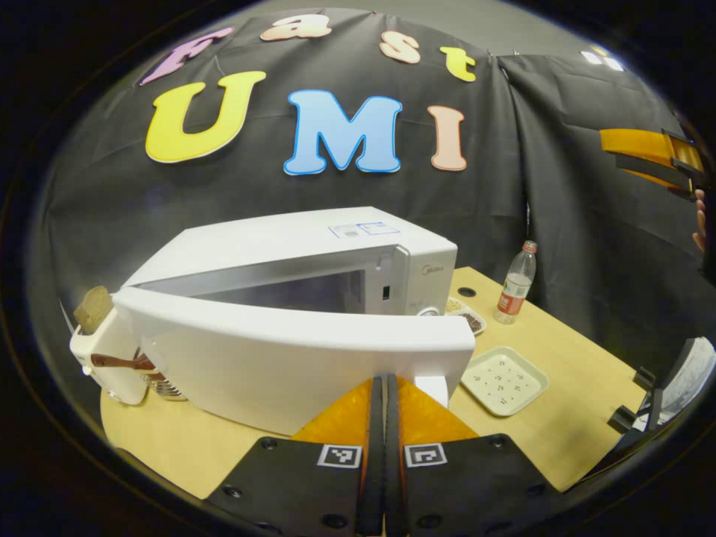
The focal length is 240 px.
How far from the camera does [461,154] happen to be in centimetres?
73.4

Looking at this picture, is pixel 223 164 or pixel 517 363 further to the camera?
pixel 223 164

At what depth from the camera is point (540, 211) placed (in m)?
0.711

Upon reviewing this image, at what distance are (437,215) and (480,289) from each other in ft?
1.069

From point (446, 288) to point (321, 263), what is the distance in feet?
0.589

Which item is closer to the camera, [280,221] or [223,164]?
[280,221]

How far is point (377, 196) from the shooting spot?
0.705 meters

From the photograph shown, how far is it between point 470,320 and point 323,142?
26.17 inches

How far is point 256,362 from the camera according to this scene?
0.137 metres

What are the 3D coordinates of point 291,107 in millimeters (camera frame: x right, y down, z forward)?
(-200, -502, 494)

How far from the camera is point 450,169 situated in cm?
74.3

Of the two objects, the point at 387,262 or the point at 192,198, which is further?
the point at 192,198

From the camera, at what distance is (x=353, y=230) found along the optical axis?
0.333m

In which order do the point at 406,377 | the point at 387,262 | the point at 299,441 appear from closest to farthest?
the point at 299,441 < the point at 406,377 < the point at 387,262

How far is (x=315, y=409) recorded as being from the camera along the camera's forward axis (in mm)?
163

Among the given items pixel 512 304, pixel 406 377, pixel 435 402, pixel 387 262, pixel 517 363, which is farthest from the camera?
pixel 512 304

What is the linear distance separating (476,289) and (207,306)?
2.390 feet

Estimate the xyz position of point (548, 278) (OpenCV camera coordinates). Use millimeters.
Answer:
(763, 42, 736)

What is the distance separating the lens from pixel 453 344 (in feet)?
0.401

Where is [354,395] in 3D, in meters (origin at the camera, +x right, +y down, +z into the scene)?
(-0.004, 0.079, 0.114)

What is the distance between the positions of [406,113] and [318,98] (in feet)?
0.956

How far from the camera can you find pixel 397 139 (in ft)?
2.113

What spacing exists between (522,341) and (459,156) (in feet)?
2.419
